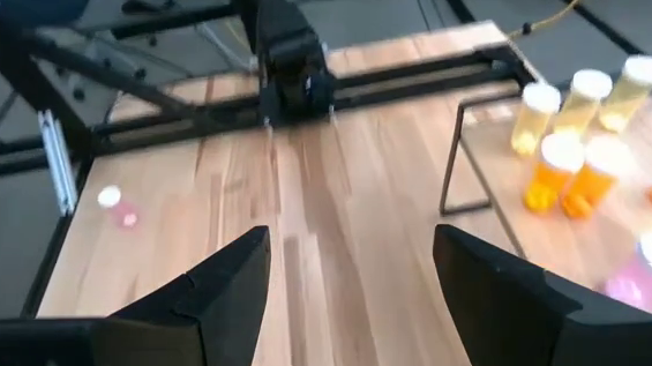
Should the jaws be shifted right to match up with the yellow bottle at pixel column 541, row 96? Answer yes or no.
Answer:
Yes
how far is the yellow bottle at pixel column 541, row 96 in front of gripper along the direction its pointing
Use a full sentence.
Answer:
The approach-axis offset between the TCP and the yellow bottle at pixel column 541, row 96 is 20.2 centimetres.
